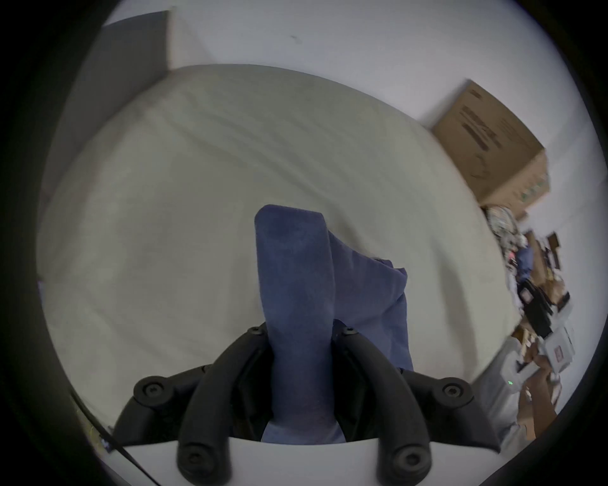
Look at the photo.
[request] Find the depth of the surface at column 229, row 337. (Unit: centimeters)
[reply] Its depth is about 16.3 centimeters.
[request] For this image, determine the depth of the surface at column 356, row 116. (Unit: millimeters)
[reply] The depth is 460 millimeters.
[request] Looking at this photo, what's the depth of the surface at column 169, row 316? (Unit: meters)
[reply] 0.150 meters, roughly.
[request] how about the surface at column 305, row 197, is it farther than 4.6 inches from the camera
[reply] Yes
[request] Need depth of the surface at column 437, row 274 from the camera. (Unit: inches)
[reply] 11.1 inches from the camera.
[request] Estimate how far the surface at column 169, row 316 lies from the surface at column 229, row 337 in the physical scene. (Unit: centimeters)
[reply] Close to 7.2 centimeters.
